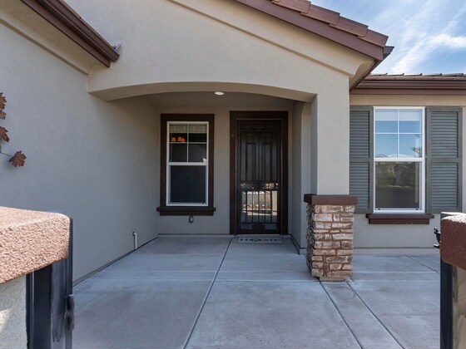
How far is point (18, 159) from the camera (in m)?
3.039
